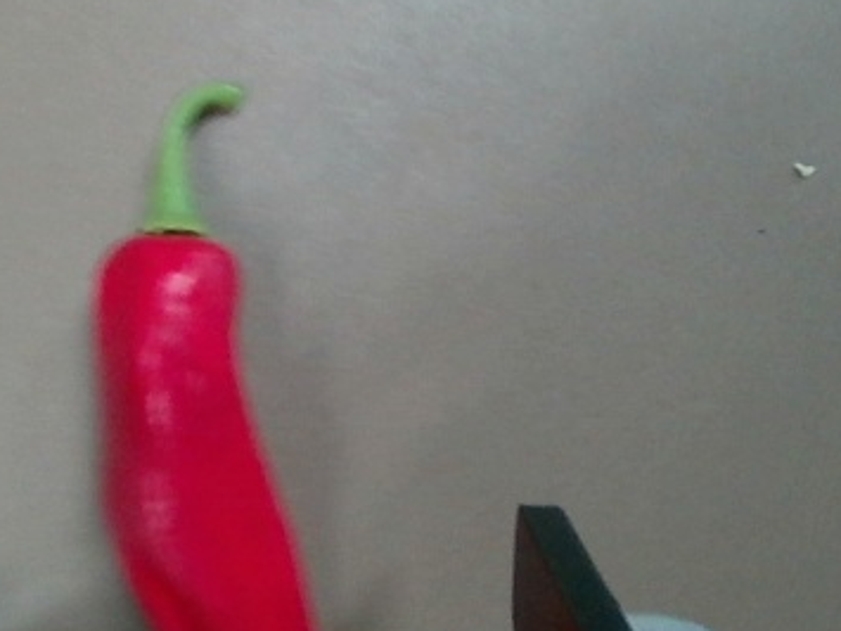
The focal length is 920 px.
1. Determine the left-right offset of the red chili pepper at column 193, row 504 from the fingertips. Report lengths in cm.
1.4 centimetres left, approximately.
2. Measured only along the gripper's pointing direction, how far away from the fingertips is the red chili pepper at column 193, row 504? Report lengths in cm.
3.3 centimetres forward.
